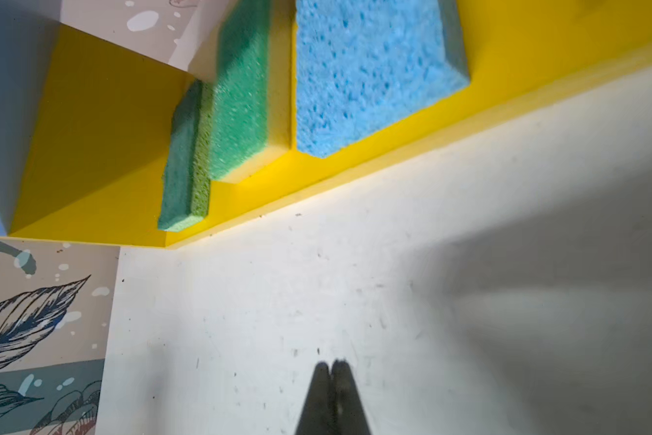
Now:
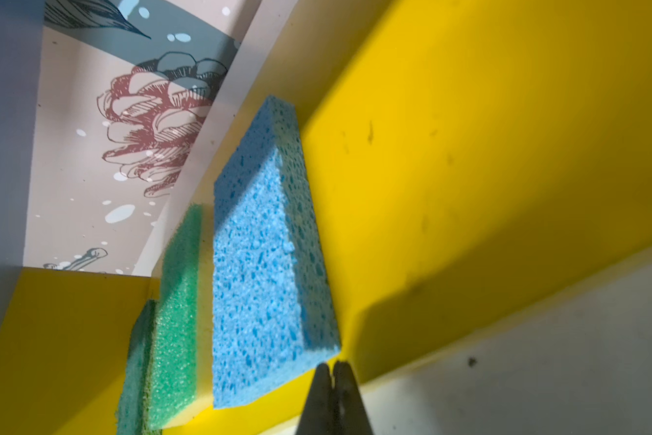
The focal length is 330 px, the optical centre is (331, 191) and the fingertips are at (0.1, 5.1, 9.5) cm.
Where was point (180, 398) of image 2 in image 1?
[252, 144]
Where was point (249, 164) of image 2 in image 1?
out of view
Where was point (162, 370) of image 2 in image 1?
[224, 128]
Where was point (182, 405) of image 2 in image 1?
[254, 150]
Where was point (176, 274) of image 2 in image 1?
[241, 40]
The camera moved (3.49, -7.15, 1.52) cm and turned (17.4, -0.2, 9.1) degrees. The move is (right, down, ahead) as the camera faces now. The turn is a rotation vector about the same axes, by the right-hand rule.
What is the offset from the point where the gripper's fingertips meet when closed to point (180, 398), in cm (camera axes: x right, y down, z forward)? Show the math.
In image 1: (252, 144)
Lens distortion: small, but non-square pixels can throw off triangulation
Depth by eye ≈ 17.0 cm
Right of the camera ≈ -7.8 cm
Down from the camera ≈ 10.0 cm
Offset = (right, down, depth) − fingertips = (-7.8, 10.0, 17.0) − (0.1, 5.1, 9.5) = (-7.9, 4.9, 7.5) cm
If I closed now, would that point be between the fingertips? no
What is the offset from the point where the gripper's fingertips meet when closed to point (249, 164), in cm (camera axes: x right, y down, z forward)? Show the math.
In image 1: out of view, so can't triangulate
Depth by eye ≈ 15.6 cm
Right of the camera = (x − centre x) × depth ÷ focal length = (249 − 331) × 15.6 ÷ 330 = -3.9 cm
Down from the camera = (y − centre y) × depth ÷ focal length = (164 − 191) × 15.6 ÷ 330 = -1.3 cm
Offset = (right, down, depth) − fingertips = (-3.9, -1.3, 15.6) − (0.1, 5.1, 9.5) = (-4.0, -6.4, 6.1) cm
If I closed now, would that point be between the fingertips? no
